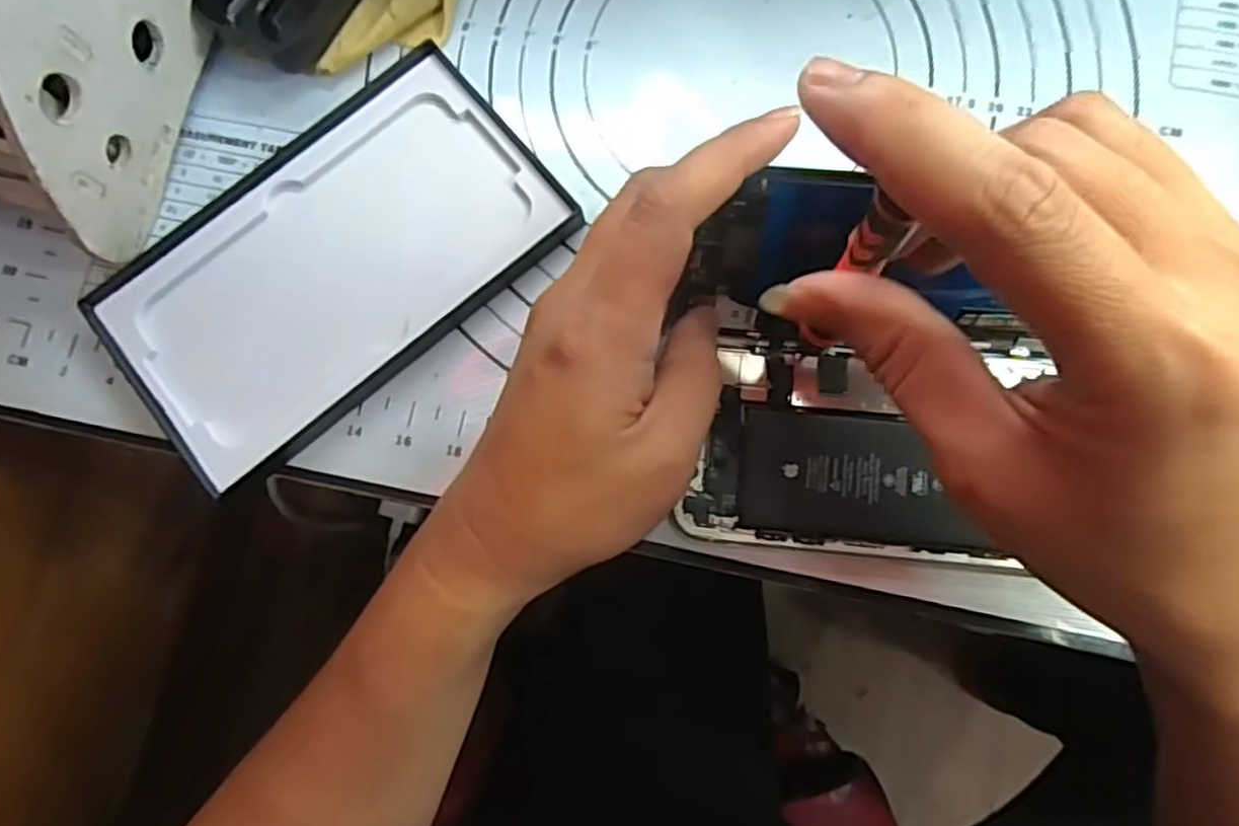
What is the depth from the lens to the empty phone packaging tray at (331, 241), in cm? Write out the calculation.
Edge pixels: (149, 410), (515, 136)
Real span across the line of sight ≈ 17.5 cm
Span in pixels = sqrt((515 - 149)^2 + (410 - 136)^2) = 457 px
Focal length ≈ 770 px
Depth = focal length * real span / span in pixels = 770 * 17.5 / 457 = 29.5 cm
